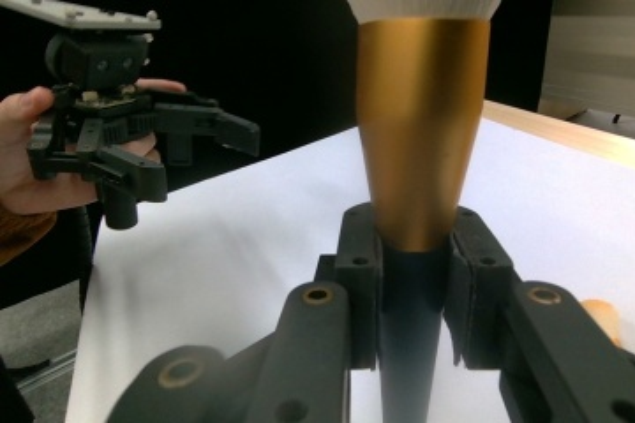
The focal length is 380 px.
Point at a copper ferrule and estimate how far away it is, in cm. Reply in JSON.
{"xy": [422, 53], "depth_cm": 6.7}
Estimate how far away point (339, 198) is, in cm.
41.6
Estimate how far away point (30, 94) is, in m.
0.24
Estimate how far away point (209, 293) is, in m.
0.32
